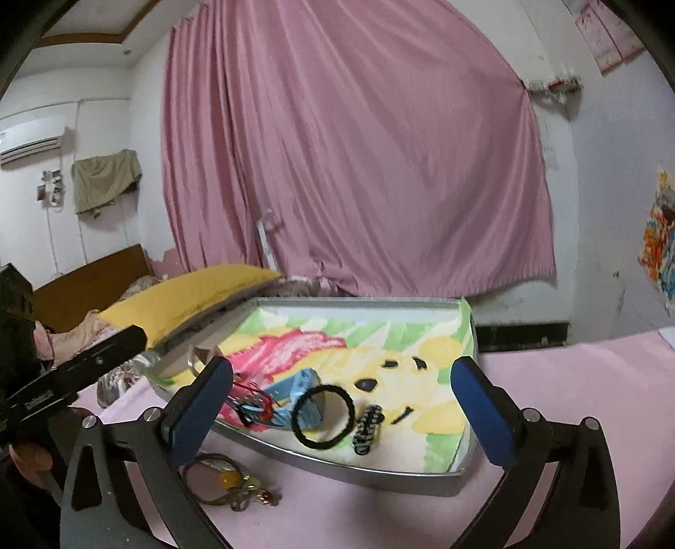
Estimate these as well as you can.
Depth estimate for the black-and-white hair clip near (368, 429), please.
about 0.182 meters
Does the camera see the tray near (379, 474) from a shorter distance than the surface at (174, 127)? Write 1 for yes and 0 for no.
1
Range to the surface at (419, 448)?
about 0.159 meters
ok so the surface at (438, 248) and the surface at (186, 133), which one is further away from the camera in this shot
the surface at (186, 133)
